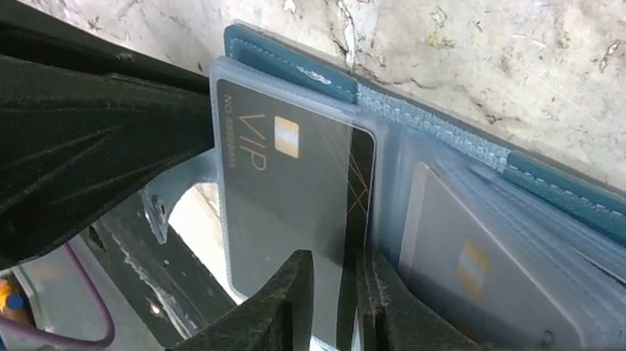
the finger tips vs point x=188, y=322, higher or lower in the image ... higher
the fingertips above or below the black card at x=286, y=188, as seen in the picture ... below
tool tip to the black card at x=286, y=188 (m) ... 0.026
